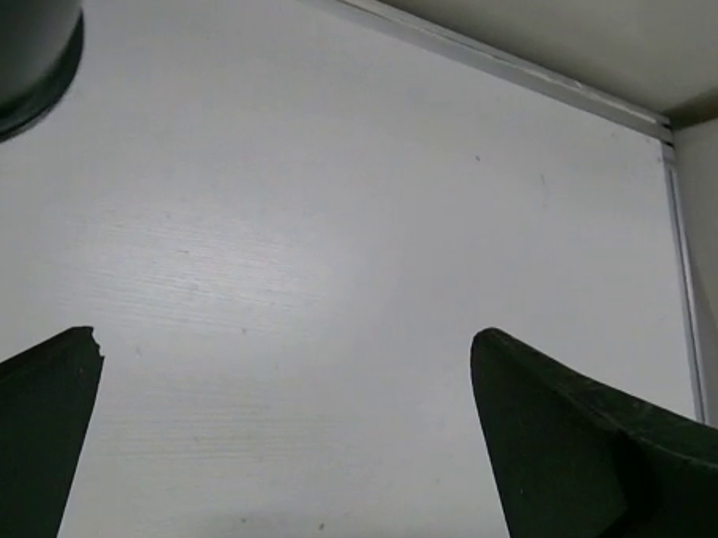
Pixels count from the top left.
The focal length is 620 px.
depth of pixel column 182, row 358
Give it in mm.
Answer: About 466 mm
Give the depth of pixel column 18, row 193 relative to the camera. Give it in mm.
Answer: About 422 mm
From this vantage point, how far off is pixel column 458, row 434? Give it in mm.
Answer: About 605 mm
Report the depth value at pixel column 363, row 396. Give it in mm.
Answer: About 552 mm
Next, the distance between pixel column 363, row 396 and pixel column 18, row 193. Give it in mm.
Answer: About 326 mm
